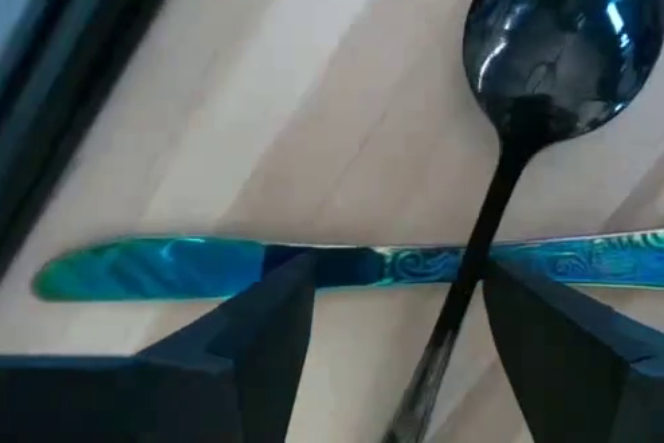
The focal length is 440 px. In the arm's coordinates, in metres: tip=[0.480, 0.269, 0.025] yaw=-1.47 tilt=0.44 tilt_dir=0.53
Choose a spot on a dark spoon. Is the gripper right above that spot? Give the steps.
Dark spoon: at (551, 53)
Where the gripper would land: (399, 275)
Gap right in the image ≈ 0.040 m
Gap up in the image ≈ 0.056 m
Image right, in the arm's axes = (cos(yaw), sin(yaw)) = (cos(-1.47), sin(-1.47)) = (0.101, -0.995)
Image up, in the arm's axes = (-sin(yaw), cos(yaw)) = (0.995, 0.101)
Move = gap right × image right + gap up × image up = 0.040 × (0.101, -0.995) + 0.056 × (0.995, 0.101) = (0.060, -0.034) m
New position = tip + move = (0.480, 0.269) + (0.060, -0.034) = (0.540, 0.235) m
Distance to move = √(0.060² + (-0.034)²) = 0.069 m
Lined up (within 0.02 m)? 0.069 ≥ 0.02, so no
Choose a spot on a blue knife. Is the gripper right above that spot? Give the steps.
Blue knife: at (189, 267)
Where the gripper would land: (399, 275)
Gap right in the image ≈ -0.064 m
Gap up in the image ≈ 0.001 m
Image right, in the arm's axes = (cos(yaw), sin(yaw)) = (cos(-1.47), sin(-1.47)) = (0.101, -0.995)
Image up, in the arm's axes = (-sin(yaw), cos(yaw)) = (0.995, 0.101)
Move = gap right × image right + gap up × image up = -0.064 × (0.101, -0.995) + 0.001 × (0.995, 0.101) = (-0.005, 0.064) m
New position = tip + move = (0.480, 0.269) + (-0.005, 0.064) = (0.475, 0.333) m
Distance to move = √((-0.005)² + 0.064²) = 0.064 m
Lined up (within 0.02 m)? 0.064 ≥ 0.02, so no
